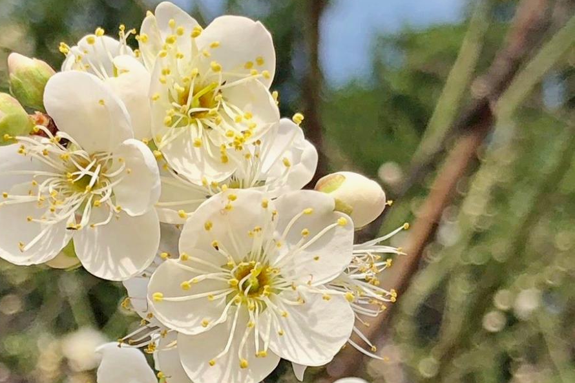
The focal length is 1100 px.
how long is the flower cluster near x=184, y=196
5.3 centimetres
